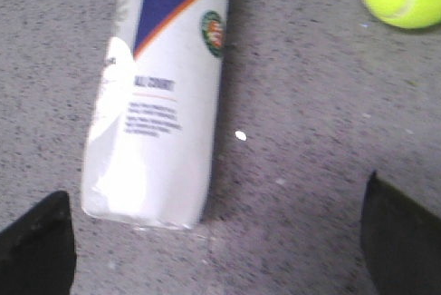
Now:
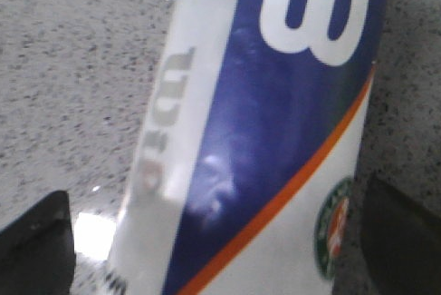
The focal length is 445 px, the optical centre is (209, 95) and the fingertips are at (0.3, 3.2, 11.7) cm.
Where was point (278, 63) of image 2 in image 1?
out of view
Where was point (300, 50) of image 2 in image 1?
out of view
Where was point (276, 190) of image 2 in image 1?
[177, 4]
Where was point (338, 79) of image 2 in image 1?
out of view
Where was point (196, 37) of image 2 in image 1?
out of view
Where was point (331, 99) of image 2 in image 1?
out of view
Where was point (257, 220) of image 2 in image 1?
[170, 15]
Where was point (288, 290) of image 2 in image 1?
[189, 45]
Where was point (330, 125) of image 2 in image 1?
out of view
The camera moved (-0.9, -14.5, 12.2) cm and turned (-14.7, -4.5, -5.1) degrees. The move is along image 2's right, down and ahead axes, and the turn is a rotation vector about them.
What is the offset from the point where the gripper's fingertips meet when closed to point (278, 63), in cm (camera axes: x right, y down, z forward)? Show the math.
In image 1: out of view, so can't triangulate
Depth by eye ≈ 12.5 cm
Right of the camera = (x - centre x) · depth / focal length = (278 - 209) · 12.5 / 445 = 1.9 cm
Down from the camera = (y - centre y) · depth / focal length = (63 - 95) · 12.5 / 445 = -0.9 cm
Offset = (right, down, depth) - fingertips = (1.9, -0.9, 12.5) - (0.3, 3.2, 11.7) = (1.6, -4.1, 0.8) cm
Would closing now pinch that exact spot? no
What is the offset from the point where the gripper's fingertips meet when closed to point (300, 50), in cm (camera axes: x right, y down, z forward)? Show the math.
In image 1: out of view, so can't triangulate
Depth by eye ≈ 12.7 cm
Right of the camera = (x - centre x) · depth / focal length = (300 - 209) · 12.7 / 445 = 2.6 cm
Down from the camera = (y - centre y) · depth / focal length = (50 - 95) · 12.7 / 445 = -1.3 cm
Offset = (right, down, depth) - fingertips = (2.6, -1.3, 12.7) - (0.3, 3.2, 11.7) = (2.3, -4.5, 1.0) cm
Would closing now pinch that exact spot? no
